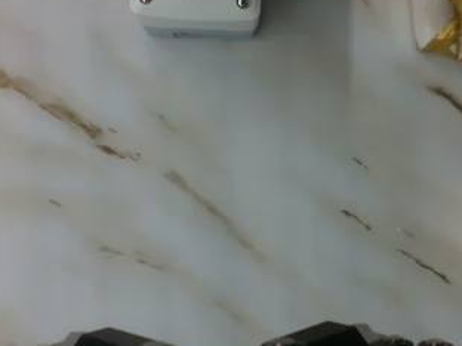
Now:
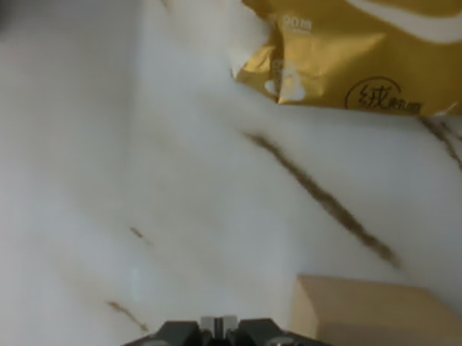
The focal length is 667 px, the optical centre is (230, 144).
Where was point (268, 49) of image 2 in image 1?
[453, 23]
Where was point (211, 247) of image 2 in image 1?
[410, 168]
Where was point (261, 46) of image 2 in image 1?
[447, 22]
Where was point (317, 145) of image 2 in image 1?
out of view
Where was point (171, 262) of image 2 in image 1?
[383, 180]
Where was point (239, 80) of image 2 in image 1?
[424, 49]
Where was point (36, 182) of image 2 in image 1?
[288, 131]
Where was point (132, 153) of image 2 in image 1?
[351, 106]
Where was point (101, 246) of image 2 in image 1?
[334, 172]
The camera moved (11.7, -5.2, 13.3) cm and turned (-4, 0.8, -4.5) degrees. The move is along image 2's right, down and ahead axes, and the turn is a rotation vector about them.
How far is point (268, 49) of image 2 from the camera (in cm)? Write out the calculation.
Same point in image 1: (453, 23)
Lens distortion: small
Corrected for the turn = (453, 23) rotated by (4, -0.8, 4.5) degrees = (457, -7)
Disparity in x = 457 - 268 = 189 px
Pixels from centre = 457 - 230 = 227 px
Depth = (focal length * move right - pixels from centre * move ahead) / disparity = (667 * 11.7 - 227 * 13.3) / 189 = (7803.9 - 3019.1) / 189 = 4784.8 / 189 = 25.3 cm
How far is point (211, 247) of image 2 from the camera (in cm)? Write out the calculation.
Same point in image 1: (410, 168)
Lens distortion: small
Corrected for the turn = (410, 168) rotated by (4, -0.8, 4.5) degrees = (399, 135)
Disparity in x = 399 - 211 = 188 px
Pixels from centre = 399 - 230 = 169 px
Depth = (focal length * move right - pixels from centre * move ahead) / disparity = (667 * 11.7 - 169 * 13.3) / 188 = (7803.9 - 2247.7) / 188 = 5556.2 / 188 = 29.6 cm
